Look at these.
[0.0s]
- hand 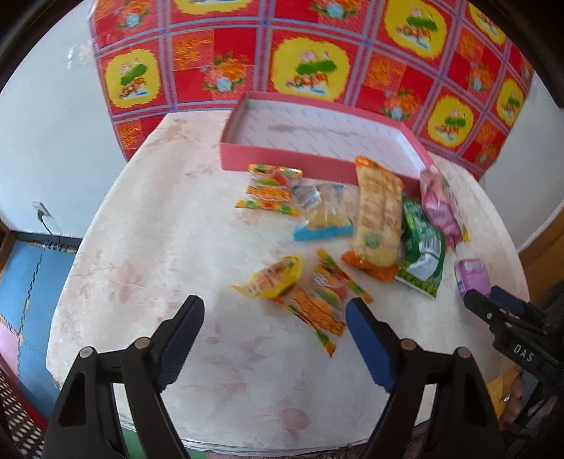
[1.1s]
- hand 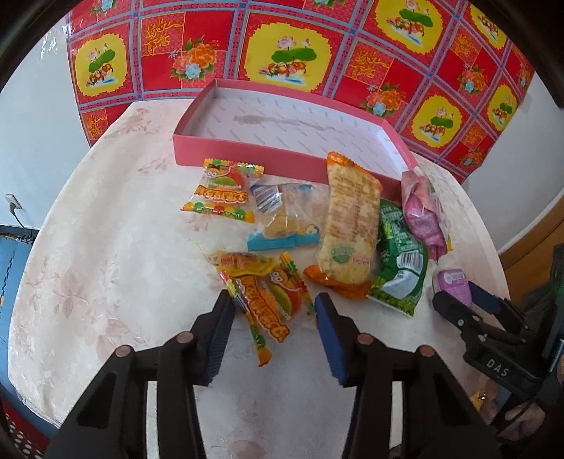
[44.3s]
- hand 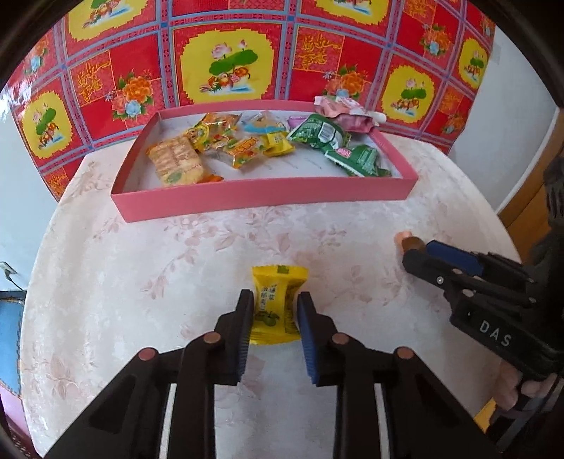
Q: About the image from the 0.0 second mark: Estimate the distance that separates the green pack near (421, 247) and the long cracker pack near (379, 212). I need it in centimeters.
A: I get 4.6 cm.
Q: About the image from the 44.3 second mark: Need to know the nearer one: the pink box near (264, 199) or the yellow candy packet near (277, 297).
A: I'd say the yellow candy packet.
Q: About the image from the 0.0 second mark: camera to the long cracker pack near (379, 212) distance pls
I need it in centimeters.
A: 15.7 cm.
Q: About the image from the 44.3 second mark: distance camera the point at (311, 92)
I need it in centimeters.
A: 24.6 cm or so.
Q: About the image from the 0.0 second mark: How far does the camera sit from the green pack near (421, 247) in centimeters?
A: It's about 14.3 cm away.
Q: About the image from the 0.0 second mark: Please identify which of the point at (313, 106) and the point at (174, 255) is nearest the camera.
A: The point at (174, 255) is closest.
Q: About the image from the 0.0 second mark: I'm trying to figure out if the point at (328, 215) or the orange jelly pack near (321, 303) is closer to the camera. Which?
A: The nearer one is the orange jelly pack near (321, 303).
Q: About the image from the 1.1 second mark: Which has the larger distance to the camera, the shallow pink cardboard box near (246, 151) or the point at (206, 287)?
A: The shallow pink cardboard box near (246, 151) is deeper.
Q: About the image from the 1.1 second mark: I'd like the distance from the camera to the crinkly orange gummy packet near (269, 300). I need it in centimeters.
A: Its depth is about 10.8 cm.
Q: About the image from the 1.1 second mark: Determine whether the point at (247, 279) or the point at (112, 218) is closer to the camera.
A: The point at (247, 279) is closer to the camera.
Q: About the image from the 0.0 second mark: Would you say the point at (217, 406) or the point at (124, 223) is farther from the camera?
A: The point at (124, 223) lies farther out.
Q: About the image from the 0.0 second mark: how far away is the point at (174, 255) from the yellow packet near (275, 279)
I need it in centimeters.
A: Close to 8.0 cm.
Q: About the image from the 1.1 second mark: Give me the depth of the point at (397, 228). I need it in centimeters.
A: 13.9 cm, roughly.
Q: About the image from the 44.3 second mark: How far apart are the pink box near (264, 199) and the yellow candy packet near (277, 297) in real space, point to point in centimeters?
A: roughly 8.3 cm
